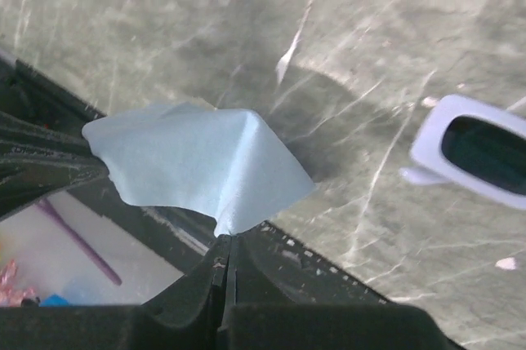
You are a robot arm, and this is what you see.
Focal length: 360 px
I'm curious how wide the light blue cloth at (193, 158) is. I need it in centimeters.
8.4
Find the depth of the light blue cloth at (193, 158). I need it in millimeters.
183
